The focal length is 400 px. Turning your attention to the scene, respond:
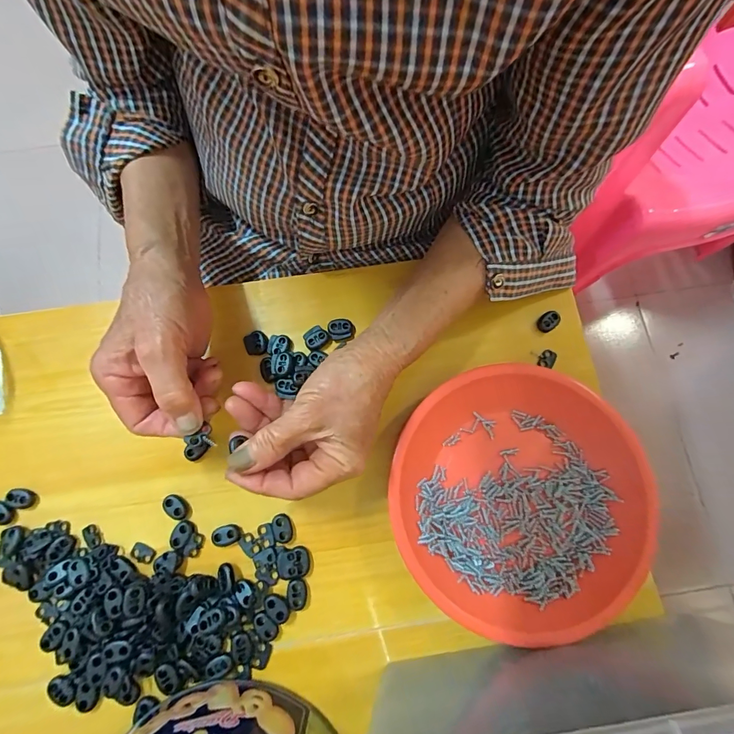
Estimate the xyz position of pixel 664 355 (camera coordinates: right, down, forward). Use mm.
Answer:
(622, -25, 829)

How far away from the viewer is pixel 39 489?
322 mm

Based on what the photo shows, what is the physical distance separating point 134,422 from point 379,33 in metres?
0.259

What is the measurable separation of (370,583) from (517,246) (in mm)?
284

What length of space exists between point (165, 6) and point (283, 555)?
1.073 ft

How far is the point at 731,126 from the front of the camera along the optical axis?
0.628 meters

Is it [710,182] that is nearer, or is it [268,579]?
[268,579]

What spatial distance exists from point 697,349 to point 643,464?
2.512 feet

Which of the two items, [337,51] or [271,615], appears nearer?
[337,51]

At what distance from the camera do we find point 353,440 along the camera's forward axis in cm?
25.8

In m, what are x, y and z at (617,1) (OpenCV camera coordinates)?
(0.106, -0.155, 0.168)

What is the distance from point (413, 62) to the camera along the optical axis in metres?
0.174

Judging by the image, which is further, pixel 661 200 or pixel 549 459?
pixel 661 200

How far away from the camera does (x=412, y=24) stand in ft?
0.542

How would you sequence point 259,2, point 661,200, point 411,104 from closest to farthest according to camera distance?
1. point 259,2
2. point 411,104
3. point 661,200

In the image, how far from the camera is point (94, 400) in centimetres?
34.3

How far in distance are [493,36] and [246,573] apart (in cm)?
36.0

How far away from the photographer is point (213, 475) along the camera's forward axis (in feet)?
1.081

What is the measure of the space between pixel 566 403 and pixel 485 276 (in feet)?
0.410

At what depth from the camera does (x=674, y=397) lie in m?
0.803

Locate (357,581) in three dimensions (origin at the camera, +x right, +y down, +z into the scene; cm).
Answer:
(-0.8, 16.7, 30.9)

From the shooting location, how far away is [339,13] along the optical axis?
15.6 cm

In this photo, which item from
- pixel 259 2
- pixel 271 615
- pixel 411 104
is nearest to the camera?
pixel 259 2
